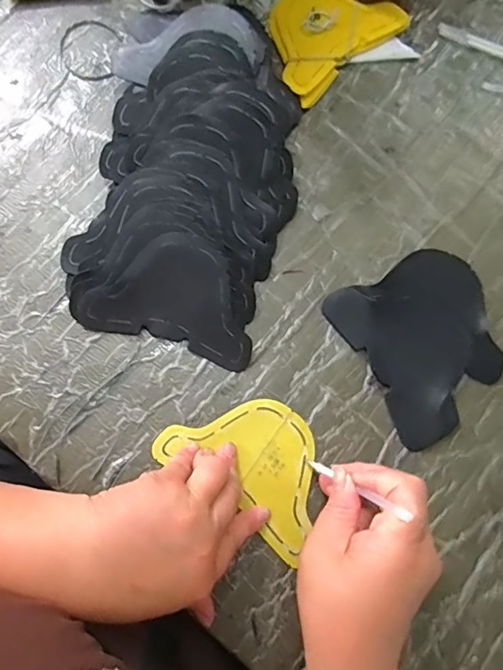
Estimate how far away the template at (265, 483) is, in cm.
35.6
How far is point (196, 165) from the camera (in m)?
0.36
